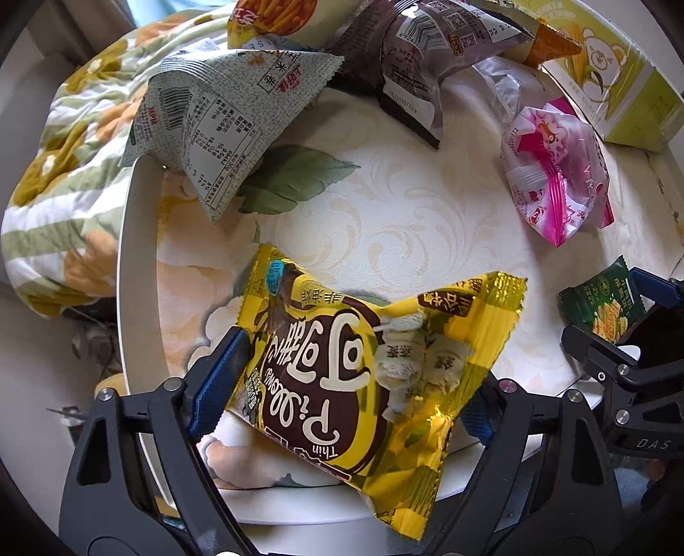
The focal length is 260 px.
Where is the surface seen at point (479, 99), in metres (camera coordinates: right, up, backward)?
(0.111, 0.132, -0.160)

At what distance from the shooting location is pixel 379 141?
0.150 m

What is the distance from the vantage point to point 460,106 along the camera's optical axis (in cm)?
15.8

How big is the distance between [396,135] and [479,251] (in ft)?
0.286

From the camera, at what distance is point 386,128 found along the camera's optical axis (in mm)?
152

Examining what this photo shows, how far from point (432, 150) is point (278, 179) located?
0.314 ft

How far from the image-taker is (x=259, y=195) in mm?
142

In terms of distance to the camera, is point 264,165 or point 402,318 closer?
point 402,318

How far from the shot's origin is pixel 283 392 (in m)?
0.084

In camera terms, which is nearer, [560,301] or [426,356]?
[426,356]

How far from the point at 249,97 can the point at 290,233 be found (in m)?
0.074

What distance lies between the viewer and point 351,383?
0.073 meters

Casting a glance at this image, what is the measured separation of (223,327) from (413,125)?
0.161 meters

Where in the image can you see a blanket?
(64,171)

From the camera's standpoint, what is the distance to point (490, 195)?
0.449 ft

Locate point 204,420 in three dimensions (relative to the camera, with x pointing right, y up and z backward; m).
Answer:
(-0.044, -0.051, -0.065)

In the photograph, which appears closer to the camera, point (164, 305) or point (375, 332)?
point (375, 332)

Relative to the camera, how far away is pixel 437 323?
65mm
